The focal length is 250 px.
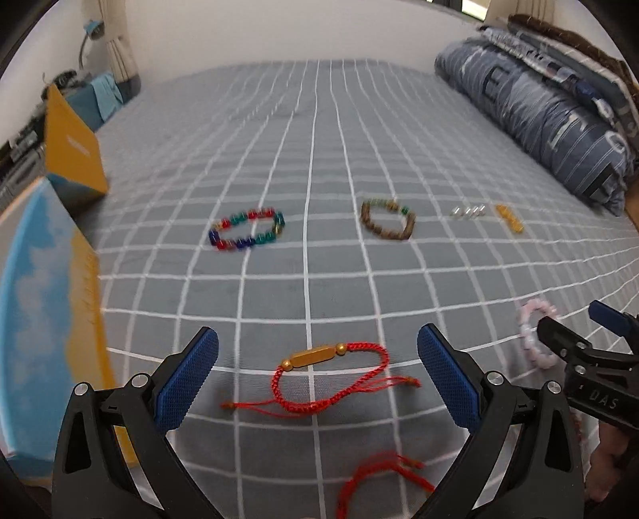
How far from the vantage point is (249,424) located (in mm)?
122

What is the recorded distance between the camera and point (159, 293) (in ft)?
0.57

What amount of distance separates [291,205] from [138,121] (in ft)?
2.42

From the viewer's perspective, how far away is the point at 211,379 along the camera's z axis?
13.8 cm

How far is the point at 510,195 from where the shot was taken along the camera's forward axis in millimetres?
289

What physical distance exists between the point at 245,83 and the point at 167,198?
0.65m

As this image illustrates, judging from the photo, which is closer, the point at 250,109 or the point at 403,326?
the point at 403,326

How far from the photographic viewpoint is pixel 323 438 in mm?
119

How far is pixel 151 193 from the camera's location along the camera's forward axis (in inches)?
10.65

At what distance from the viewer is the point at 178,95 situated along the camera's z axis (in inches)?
24.61

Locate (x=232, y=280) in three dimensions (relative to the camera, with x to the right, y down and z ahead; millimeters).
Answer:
(-68, 14, 185)

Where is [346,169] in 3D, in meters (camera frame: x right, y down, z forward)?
(0.036, -0.120, 0.301)

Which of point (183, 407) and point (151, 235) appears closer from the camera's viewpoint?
point (183, 407)

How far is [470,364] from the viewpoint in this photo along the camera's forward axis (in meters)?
0.07

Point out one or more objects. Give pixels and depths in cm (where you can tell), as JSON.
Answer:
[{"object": "grey checked bed", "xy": [320, 132], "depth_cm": 39.2}, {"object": "gold bar", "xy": [314, 357], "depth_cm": 14.8}, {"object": "folded blue quilt", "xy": [559, 116]}, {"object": "brown bead bracelet", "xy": [387, 220]}, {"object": "multicoloured bead bracelet", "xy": [248, 228]}]

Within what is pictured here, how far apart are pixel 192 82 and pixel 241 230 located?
91.4cm

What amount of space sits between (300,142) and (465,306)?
0.33m

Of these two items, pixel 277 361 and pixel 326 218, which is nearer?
pixel 277 361
